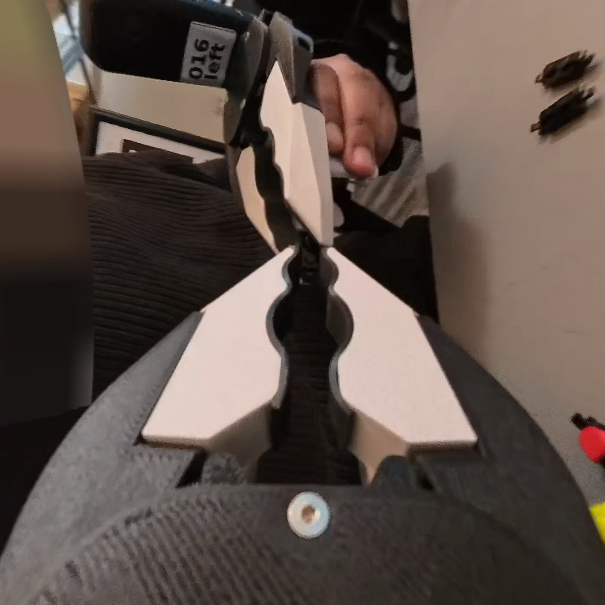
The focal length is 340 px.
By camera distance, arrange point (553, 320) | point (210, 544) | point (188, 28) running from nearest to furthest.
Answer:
1. point (210, 544)
2. point (553, 320)
3. point (188, 28)

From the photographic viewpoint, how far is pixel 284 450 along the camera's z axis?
213 millimetres

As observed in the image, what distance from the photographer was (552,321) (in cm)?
12.8

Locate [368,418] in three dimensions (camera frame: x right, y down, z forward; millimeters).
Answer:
(13, 23, 69)

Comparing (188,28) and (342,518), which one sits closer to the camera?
(342,518)

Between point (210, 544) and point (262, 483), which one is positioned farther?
point (262, 483)

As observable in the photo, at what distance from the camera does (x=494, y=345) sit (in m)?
0.156

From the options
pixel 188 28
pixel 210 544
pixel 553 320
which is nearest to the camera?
pixel 210 544

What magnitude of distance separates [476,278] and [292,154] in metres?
0.114

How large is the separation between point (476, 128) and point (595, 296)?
0.450ft

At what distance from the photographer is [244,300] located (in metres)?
0.100

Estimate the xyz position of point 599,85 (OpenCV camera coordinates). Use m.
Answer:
(0.115, -0.084, 0.124)

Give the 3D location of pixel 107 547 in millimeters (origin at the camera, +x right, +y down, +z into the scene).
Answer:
(-26, 33, 50)

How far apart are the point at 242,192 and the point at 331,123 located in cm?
6.4

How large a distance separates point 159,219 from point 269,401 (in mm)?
257

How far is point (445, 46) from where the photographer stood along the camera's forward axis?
0.268 meters

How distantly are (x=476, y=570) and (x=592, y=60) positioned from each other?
0.181m

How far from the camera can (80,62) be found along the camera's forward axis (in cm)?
328.6

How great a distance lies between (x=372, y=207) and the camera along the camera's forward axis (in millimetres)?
2014

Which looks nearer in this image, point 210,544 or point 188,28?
point 210,544

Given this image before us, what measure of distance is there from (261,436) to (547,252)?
13.3 centimetres

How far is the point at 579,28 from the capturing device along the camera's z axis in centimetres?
13.7

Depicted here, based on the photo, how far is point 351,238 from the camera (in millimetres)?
294
